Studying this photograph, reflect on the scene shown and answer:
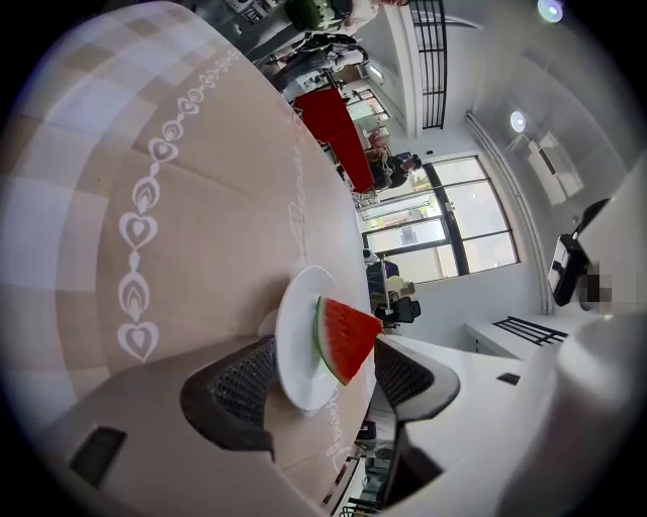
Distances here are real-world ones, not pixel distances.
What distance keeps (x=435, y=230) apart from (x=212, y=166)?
4631 millimetres

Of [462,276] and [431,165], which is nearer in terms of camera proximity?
[462,276]

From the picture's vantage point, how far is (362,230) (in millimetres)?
4391

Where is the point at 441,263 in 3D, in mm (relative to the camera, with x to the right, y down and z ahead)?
(2985, 97, 3396)

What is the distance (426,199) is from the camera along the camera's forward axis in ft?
12.172

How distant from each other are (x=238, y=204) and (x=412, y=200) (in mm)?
4851

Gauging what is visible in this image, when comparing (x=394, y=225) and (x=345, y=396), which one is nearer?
(x=345, y=396)

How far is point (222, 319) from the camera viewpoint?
79 millimetres

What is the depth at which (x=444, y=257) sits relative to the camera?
3374 mm

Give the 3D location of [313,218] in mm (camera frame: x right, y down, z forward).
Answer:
(-17, -60, 219)

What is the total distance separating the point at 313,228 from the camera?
0.213 m

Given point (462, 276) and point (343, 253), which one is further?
point (462, 276)

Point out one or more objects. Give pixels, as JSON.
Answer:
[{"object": "slice", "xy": [346, 339]}]

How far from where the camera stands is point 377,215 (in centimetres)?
428.4

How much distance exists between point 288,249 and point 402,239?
434.5cm

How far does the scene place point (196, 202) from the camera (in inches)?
2.89

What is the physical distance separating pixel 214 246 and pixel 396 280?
1.451m

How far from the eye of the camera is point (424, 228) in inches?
144.69
